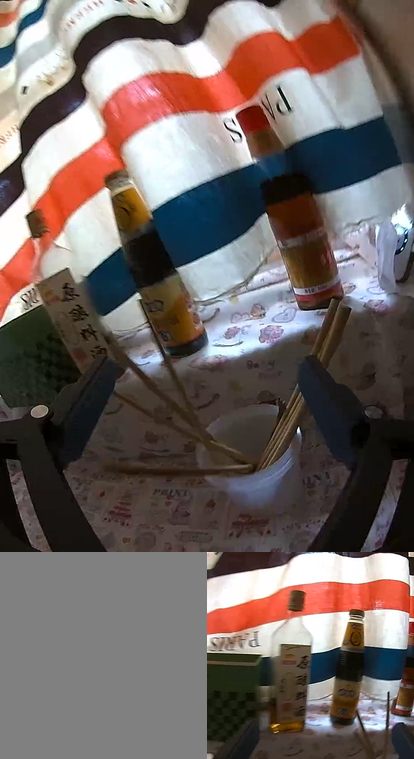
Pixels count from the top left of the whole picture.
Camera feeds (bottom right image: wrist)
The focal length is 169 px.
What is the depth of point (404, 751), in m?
0.087
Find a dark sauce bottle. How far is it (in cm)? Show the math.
Pixel: (349, 670)
Edge pixels: (336, 665), (364, 669)
Apparent span = √((364 − 336)² + (669 − 665)²) = 28 px
Actual span ≈ 5.8 cm
Distance from the camera = focal length × actual span ÷ apparent span = 169 × 5.8 ÷ 28 = 35.0 cm
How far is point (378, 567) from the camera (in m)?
0.287
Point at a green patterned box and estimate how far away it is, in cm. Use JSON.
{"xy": [211, 695], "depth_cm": 21.1}
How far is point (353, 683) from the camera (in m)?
0.342
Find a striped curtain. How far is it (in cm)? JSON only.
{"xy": [270, 574], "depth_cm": 29.0}
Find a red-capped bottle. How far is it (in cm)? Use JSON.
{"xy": [408, 683], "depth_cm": 40.2}
